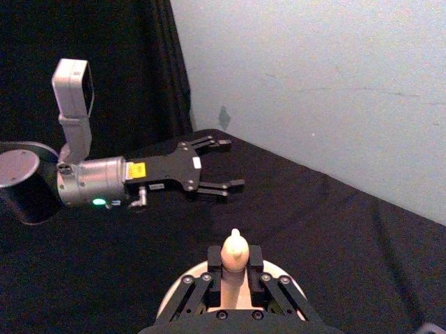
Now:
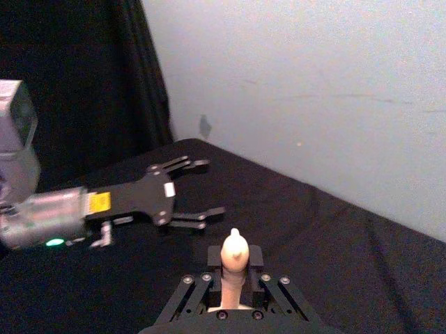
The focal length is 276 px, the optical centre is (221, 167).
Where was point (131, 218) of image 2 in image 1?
[162, 186]
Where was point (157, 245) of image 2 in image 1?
[179, 218]
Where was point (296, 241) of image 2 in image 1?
[306, 219]
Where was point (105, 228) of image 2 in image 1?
[142, 191]
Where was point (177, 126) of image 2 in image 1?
[197, 117]
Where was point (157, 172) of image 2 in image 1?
[185, 148]
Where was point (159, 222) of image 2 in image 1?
[188, 188]
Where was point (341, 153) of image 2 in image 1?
[351, 143]
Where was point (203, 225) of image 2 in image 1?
[226, 193]
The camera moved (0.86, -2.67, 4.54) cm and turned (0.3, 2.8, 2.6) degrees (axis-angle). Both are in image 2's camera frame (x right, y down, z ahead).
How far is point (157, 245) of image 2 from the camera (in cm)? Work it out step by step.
Same point in image 1: (179, 218)
Lens distortion: small
Corrected for the turn = (179, 218) rotated by (-0.3, -2.8, -2.6) degrees = (167, 222)
Disparity in y = 222 - 245 = -23 px
Pixels from centre = 222 - 167 = 55 px
Depth = (focal length × move down - pixels from centre × move ahead) / disparity = (276 × (-2.67) - 55 × 4.54) / (-23) = (-736.92 - 249.7) / (-23) = -986.62 / (-23) = 42.9 cm
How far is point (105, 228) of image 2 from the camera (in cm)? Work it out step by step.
Same point in image 1: (142, 191)
Lens distortion: small
Corrected for the turn = (142, 191) rotated by (-0.3, -2.8, -2.6) degrees = (128, 197)
Disparity in y = 197 - 228 = -31 px
Pixels from centre = 197 - 167 = 30 px
Depth = (focal length × move down - pixels from centre × move ahead) / disparity = (276 × (-2.67) - 30 × 4.54) / (-31) = (-736.92 - 136.2) / (-31) = -873.12 / (-31) = 28.2 cm
